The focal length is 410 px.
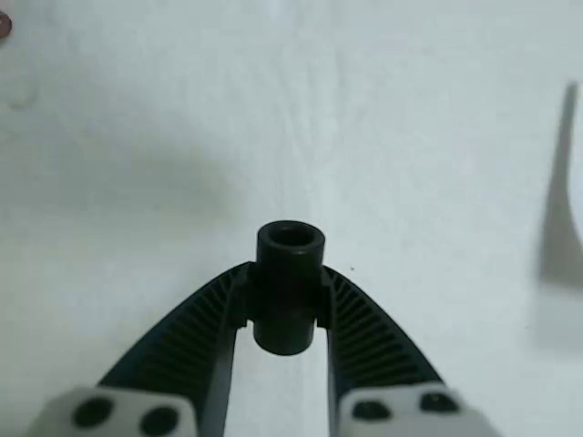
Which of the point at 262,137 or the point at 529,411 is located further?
the point at 529,411

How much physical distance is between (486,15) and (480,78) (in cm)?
2.4

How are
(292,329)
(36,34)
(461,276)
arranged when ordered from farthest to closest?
(461,276), (36,34), (292,329)

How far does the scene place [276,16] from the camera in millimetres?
159

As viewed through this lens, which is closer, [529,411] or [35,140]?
[35,140]

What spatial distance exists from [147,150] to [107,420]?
11.8cm

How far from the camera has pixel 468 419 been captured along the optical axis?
0.239 ft

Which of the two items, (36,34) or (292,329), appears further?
(36,34)

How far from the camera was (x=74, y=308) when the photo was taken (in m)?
0.174

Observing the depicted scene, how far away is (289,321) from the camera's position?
12.8cm

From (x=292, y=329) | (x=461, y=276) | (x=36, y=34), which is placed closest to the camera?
(x=292, y=329)

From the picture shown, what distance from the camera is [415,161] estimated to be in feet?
0.574

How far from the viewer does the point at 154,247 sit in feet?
0.567

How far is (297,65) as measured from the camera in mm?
163

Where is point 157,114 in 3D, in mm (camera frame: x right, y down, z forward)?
(-57, -41, 163)

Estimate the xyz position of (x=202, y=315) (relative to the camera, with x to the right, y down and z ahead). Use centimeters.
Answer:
(-2.5, 2.5, 10.5)

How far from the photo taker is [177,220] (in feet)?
0.563

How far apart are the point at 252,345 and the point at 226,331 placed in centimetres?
8.5

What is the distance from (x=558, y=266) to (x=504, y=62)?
9.5cm

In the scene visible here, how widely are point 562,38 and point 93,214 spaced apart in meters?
0.205

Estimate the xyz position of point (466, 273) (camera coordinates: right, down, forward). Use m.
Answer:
(0.075, 0.025, 0.187)

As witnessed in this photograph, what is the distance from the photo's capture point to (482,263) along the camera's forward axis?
7.34 inches

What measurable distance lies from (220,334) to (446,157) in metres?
0.124
